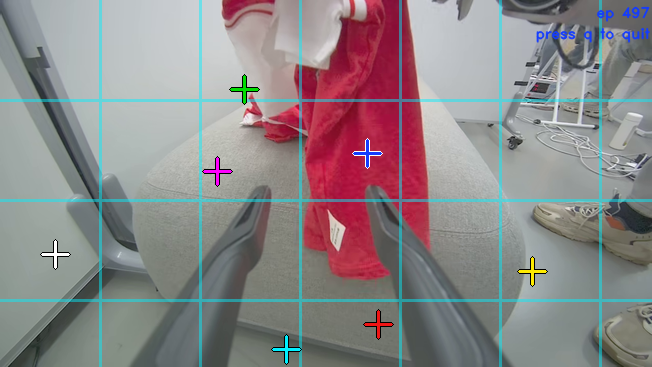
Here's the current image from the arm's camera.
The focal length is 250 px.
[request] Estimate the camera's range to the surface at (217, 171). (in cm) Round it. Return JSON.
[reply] {"result_cm": 34}
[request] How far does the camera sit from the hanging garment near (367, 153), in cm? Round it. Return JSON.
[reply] {"result_cm": 21}
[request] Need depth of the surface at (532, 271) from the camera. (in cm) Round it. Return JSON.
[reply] {"result_cm": 60}
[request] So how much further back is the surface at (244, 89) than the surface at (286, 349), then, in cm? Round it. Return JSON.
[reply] {"result_cm": 65}
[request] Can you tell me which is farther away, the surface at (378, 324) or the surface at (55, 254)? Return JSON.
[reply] {"result": "surface at (55, 254)"}
